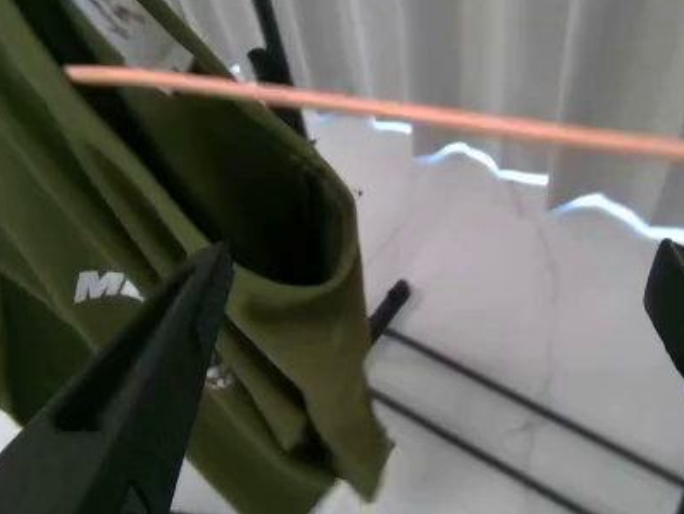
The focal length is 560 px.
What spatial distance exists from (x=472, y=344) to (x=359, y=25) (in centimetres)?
88.1

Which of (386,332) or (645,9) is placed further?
(386,332)

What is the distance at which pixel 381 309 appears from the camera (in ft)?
4.15

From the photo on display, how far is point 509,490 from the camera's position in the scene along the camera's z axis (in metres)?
1.01

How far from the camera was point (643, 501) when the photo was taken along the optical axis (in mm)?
948

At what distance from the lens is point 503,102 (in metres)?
1.34

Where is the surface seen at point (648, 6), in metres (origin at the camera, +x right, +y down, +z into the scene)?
(0.558, -0.458, 0.965)

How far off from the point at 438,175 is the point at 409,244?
0.26 m

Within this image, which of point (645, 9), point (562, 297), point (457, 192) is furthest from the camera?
point (457, 192)

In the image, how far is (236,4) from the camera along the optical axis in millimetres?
1685

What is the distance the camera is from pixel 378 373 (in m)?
1.20

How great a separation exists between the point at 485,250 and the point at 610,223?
0.33 m

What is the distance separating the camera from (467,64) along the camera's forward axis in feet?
4.47

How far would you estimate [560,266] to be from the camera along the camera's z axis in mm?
1288

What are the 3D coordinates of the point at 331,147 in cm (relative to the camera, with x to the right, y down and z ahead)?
(-2.7, -32.5, 167.7)

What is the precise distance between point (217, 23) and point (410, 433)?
55.28 inches

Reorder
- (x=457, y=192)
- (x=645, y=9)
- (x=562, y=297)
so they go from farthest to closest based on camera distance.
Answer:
1. (x=457, y=192)
2. (x=562, y=297)
3. (x=645, y=9)

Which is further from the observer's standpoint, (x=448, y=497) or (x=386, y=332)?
(x=386, y=332)

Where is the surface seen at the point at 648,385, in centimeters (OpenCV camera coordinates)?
(62.9, 26.4, 107.4)

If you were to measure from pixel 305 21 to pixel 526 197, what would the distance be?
0.77 meters

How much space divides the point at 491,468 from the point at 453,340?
0.950ft

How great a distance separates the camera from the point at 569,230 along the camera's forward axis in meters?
1.35

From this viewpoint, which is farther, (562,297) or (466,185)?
(466,185)
